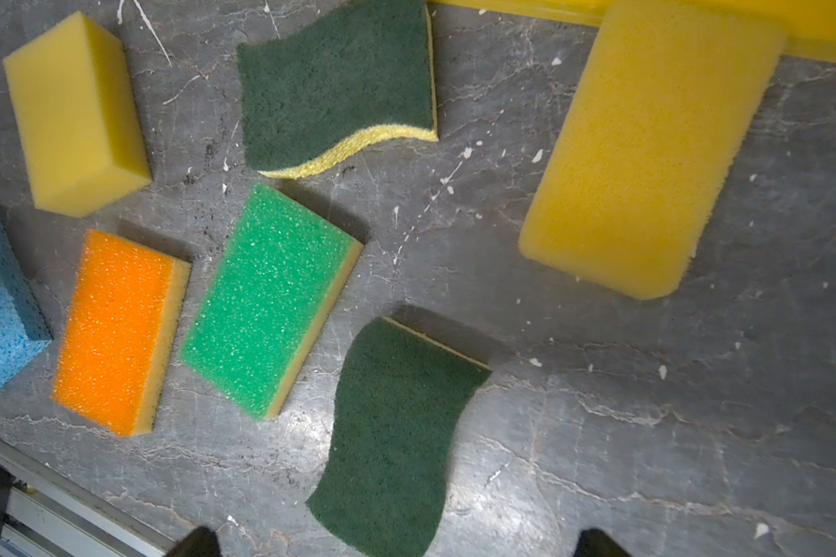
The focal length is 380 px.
> Scanning the picture right to left like Arabic text, which would you reach first, the bright green sponge at column 284, row 268 or the yellow sponge at column 681, row 62?
the yellow sponge
> Suppose wrapping paper unrolled sideways across the frame reached the orange sponge at column 129, row 289 first and the yellow sponge at column 681, row 62 second. Which edge, left or right, did it start at?
left
> Where, left or right, would the bright green sponge at column 284, row 268 be in a left-right mirrored copy of the picture?
right
> Pushing it toward the image centre, which direction does the orange sponge at column 129, row 289 go: left or right?
right
> With equal real widths, which would appear wider in the image: the orange sponge at column 129, row 289 or the yellow sponge at column 681, row 62?
the yellow sponge
